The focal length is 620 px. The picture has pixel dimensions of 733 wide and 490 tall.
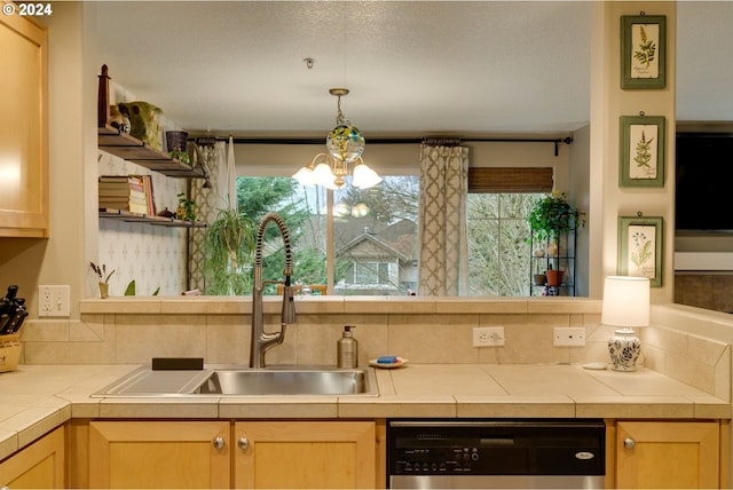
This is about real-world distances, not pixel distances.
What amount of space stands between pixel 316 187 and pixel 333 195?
207 millimetres

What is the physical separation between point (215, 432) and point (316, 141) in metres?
4.94

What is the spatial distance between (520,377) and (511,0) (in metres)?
1.86

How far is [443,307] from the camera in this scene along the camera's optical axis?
7.42 feet

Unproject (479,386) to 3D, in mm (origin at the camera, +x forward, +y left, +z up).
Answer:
(1918, -352, -441)

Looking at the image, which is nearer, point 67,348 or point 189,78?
point 67,348

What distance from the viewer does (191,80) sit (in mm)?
4375

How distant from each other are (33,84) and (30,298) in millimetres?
769

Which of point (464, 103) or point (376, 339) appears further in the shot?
point (464, 103)

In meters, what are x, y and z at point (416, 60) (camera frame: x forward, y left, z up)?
(3.88, -0.31, 1.17)

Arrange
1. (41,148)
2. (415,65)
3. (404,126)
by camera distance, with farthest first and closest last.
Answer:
(404,126) → (415,65) → (41,148)

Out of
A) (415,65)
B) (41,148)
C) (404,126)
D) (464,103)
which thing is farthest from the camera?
(404,126)

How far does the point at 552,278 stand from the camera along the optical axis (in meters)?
6.08

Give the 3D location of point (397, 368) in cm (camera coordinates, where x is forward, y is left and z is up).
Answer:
(219, -11, -44)

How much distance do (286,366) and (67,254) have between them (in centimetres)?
91

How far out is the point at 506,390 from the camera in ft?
6.11

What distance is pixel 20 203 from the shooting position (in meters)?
2.07

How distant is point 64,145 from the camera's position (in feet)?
7.39

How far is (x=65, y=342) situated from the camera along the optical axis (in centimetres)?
225

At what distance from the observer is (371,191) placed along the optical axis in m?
6.51

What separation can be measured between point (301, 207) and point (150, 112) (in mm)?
2620

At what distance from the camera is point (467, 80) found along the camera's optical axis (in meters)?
4.38
